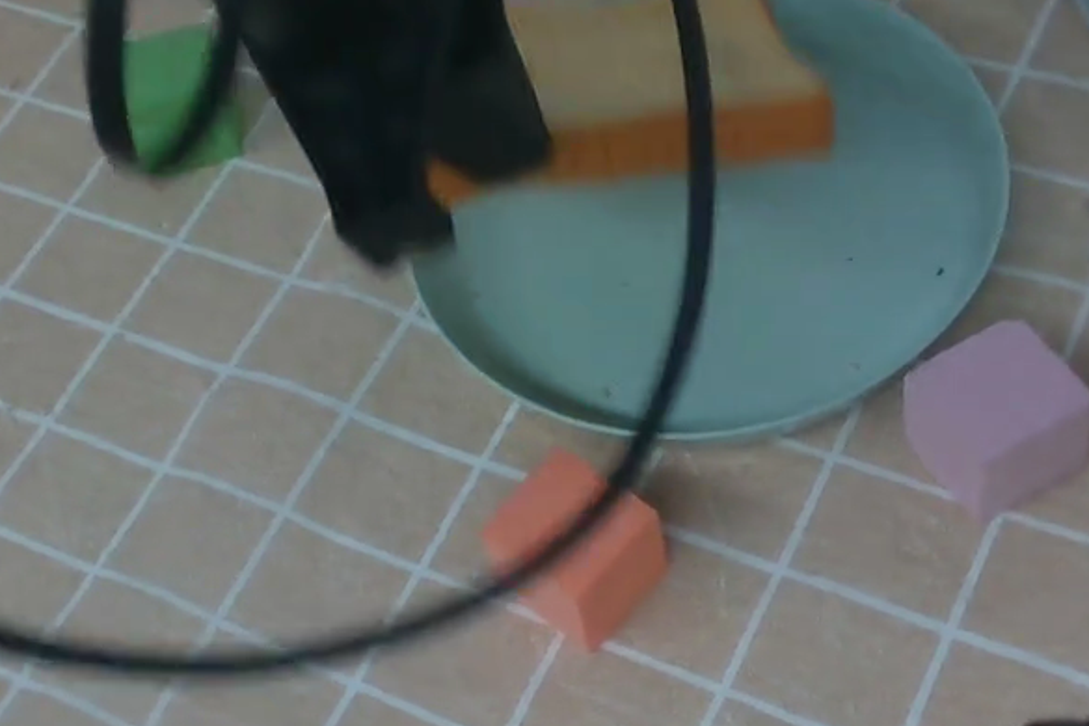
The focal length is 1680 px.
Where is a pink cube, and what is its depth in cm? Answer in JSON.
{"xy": [996, 397], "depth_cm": 45.8}
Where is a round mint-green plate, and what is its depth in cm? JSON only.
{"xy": [855, 244], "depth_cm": 53.5}
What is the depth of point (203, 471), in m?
0.55
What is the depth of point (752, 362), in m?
0.52
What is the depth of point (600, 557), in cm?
45.9
